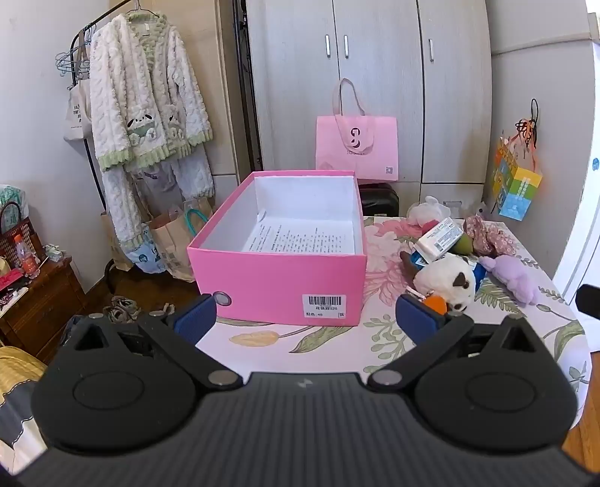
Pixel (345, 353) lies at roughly 296 millimetres from the camera.
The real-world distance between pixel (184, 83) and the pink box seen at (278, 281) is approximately 1081 millimetres.
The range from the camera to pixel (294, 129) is 1111 millimetres.
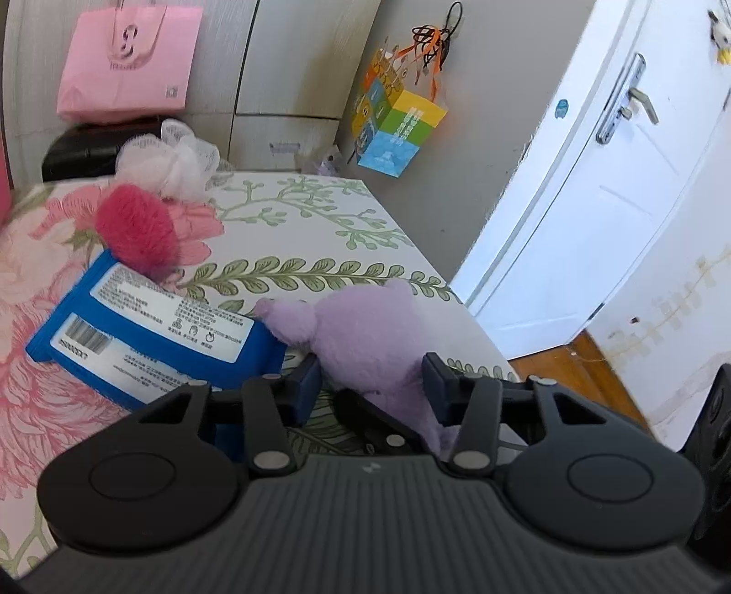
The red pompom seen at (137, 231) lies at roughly 158 millimetres from the camera.
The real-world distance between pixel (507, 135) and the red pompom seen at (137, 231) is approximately 558 millimetres.
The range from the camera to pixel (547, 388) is 90 millimetres.
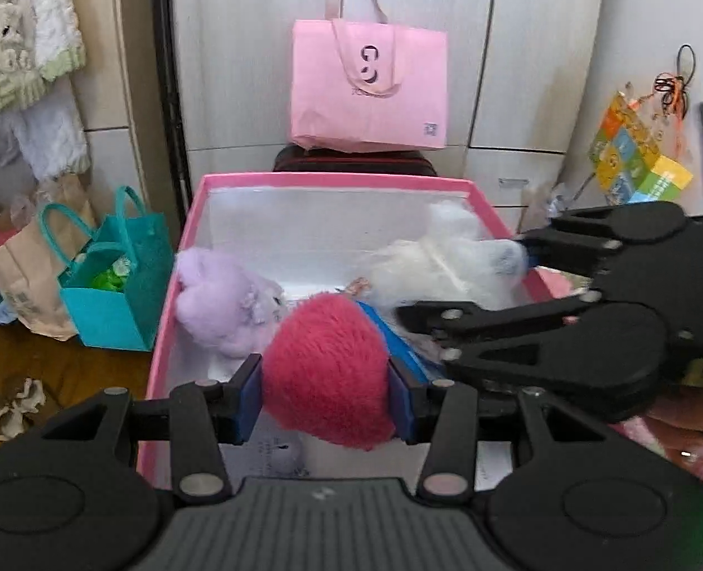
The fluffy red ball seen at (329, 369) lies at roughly 129 millimetres from the camera.
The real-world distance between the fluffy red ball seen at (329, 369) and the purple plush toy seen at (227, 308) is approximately 89 millimetres.
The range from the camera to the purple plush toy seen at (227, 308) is 198 millimetres.
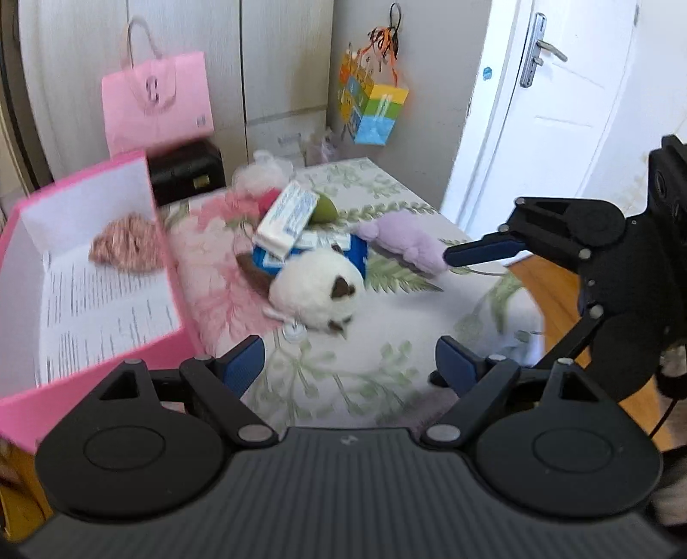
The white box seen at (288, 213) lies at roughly 341 millimetres from the camera.
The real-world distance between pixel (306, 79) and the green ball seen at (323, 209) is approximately 892 millimetres.
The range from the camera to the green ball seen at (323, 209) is 394 millimetres.
